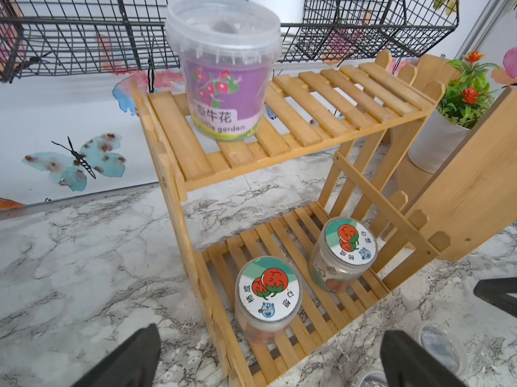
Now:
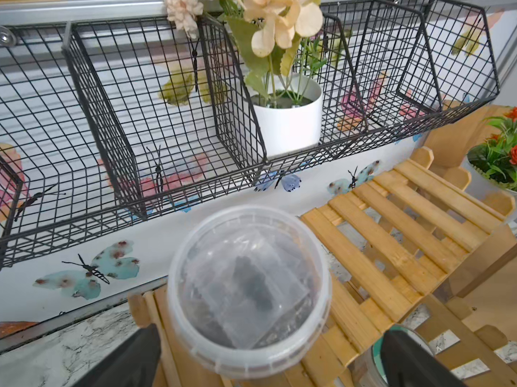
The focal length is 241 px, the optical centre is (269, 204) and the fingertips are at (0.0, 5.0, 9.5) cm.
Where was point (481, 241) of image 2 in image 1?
[413, 111]
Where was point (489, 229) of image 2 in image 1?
[421, 107]
